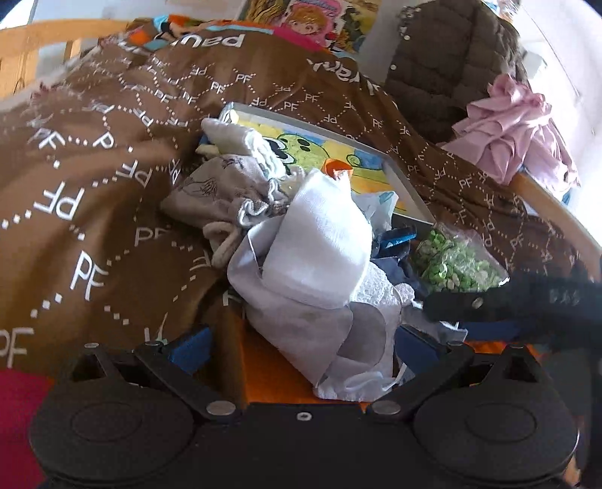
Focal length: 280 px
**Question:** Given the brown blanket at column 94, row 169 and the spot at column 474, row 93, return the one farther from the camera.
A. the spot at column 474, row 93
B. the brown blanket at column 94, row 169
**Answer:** A

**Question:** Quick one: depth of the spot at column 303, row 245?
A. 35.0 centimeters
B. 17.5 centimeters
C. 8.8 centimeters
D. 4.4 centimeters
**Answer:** B

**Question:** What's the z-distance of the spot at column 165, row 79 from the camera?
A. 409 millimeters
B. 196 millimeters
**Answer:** A

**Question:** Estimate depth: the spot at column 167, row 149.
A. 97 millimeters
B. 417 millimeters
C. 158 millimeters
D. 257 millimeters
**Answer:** D

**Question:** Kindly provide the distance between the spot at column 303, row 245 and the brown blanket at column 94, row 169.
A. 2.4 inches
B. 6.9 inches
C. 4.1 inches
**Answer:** B

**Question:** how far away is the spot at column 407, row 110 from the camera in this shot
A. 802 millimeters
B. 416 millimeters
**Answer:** A

